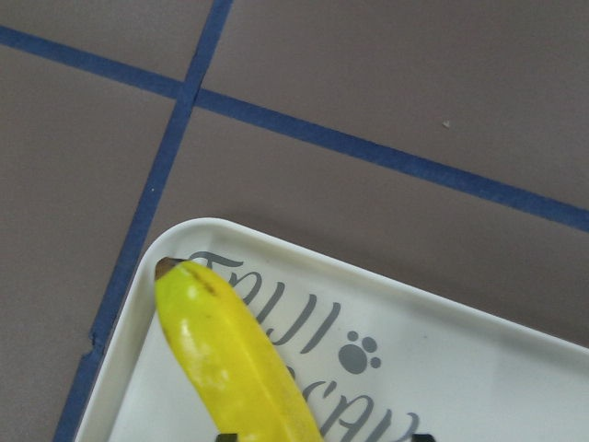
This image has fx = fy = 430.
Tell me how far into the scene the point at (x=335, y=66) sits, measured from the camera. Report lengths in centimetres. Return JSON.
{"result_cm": 21}
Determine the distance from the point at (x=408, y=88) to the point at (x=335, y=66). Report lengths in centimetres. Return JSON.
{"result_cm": 4}
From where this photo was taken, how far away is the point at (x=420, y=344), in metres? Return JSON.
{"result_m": 0.20}
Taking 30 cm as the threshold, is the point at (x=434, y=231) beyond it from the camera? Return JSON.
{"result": false}
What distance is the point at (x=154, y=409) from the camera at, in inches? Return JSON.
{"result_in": 8}
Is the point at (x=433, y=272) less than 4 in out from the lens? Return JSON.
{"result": false}
